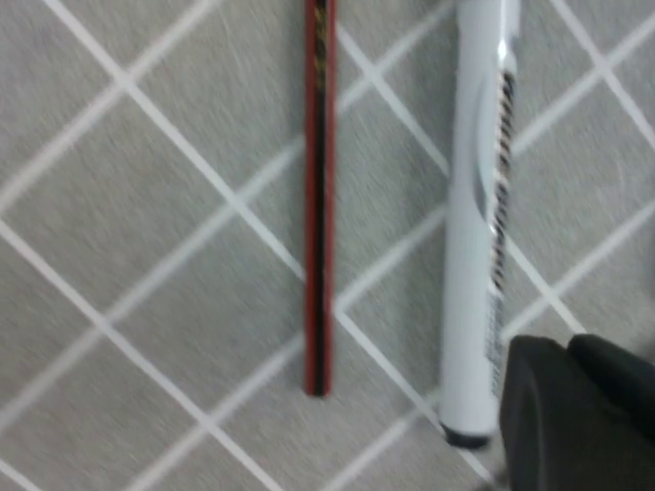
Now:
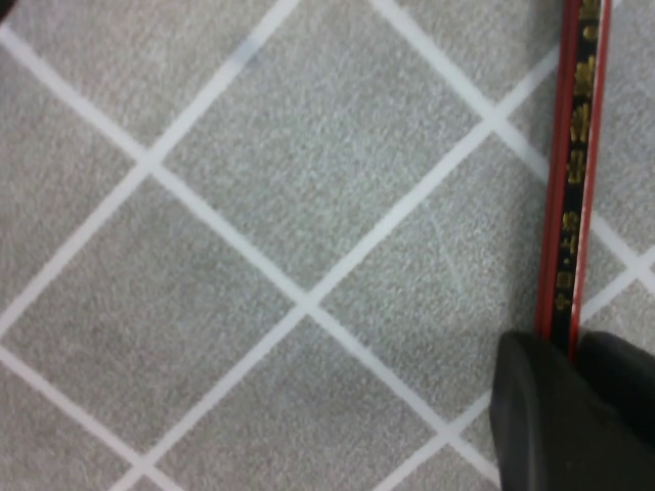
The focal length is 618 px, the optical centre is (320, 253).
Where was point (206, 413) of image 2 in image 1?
[44, 172]
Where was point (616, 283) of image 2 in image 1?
[359, 93]
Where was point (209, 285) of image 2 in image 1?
[52, 64]
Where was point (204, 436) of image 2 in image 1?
[42, 191]
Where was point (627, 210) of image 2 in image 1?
[366, 36]
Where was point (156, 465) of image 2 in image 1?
[0, 214]
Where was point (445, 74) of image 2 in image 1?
out of view
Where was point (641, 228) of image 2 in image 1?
[375, 52]
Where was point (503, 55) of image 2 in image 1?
out of view
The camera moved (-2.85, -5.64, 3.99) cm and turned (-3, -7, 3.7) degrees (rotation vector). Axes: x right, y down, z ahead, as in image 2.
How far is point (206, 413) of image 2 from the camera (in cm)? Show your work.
Same point in image 1: (44, 172)
Lens distortion: small
With the camera's turn undone = (44, 172) rotated by (3, 7, -3.7) degrees = (123, 158)
Disparity in y = 158 - 413 = -255 px
Pixels from centre = 158 - 253 = -95 px
Depth = (focal length * move down - pixels from centre * move ahead) / disparity = (618 * (-5.64) - (-95) * 3.99) / (-255) = (-3485.52 - (-379.05)) / (-255) = -3106.47 / (-255) = 12.2 cm
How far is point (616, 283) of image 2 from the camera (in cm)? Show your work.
Same point in image 1: (359, 93)
Lens distortion: small
With the camera's turn undone = (359, 93) rotated by (3, 7, -3.7) degrees = (425, 51)
Disparity in y = 51 - 283 = -232 px
Pixels from centre = 51 - 253 = -202 px
Depth = (focal length * move down - pixels from centre * move ahead) / disparity = (618 * (-5.64) - (-202) * 3.99) / (-232) = (-3485.52 - (-805.98)) / (-232) = -2679.54 / (-232) = 11.5 cm
